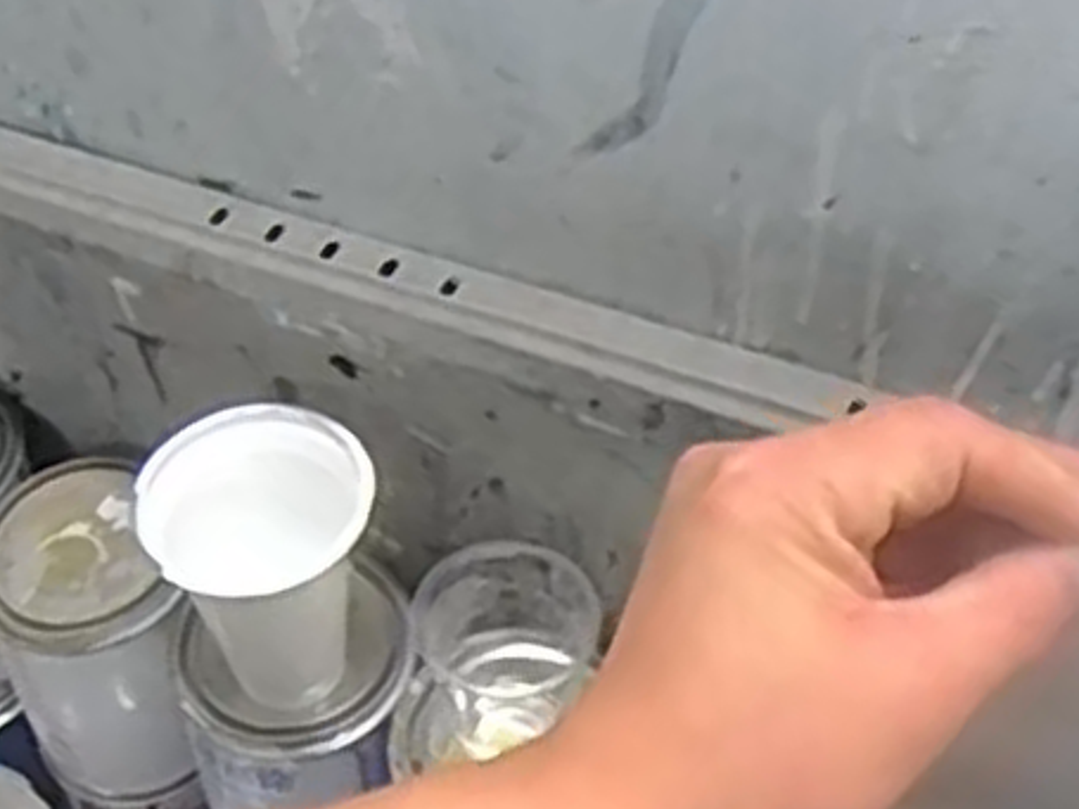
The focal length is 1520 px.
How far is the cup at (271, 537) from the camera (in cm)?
61.6
